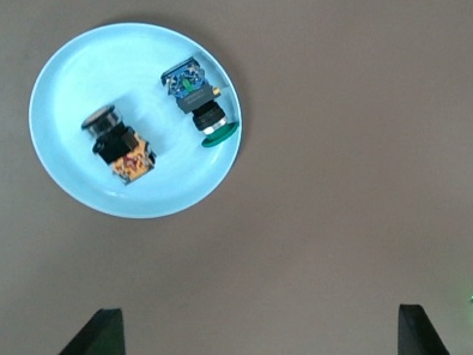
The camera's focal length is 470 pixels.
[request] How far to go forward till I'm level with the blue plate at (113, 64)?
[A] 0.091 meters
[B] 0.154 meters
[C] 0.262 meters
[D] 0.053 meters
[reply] C
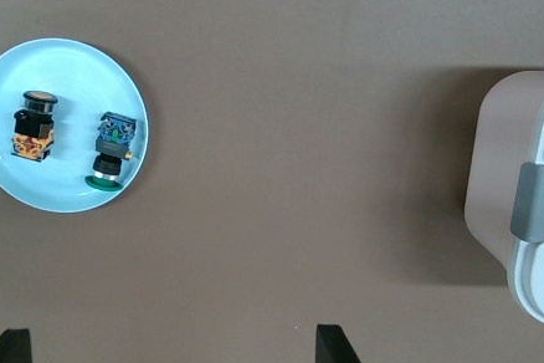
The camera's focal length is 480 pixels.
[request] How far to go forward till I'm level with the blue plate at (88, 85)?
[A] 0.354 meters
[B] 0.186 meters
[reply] A
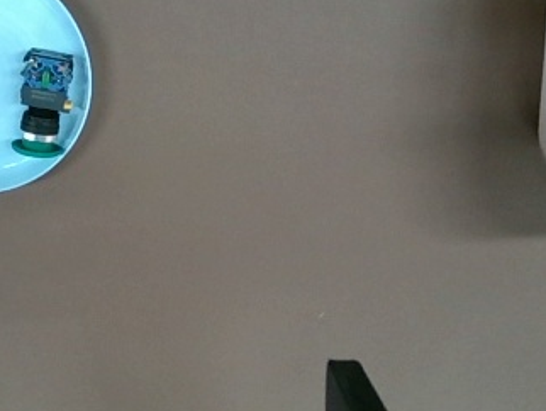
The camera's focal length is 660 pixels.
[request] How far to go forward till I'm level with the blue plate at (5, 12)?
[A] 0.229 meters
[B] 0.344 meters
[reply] B
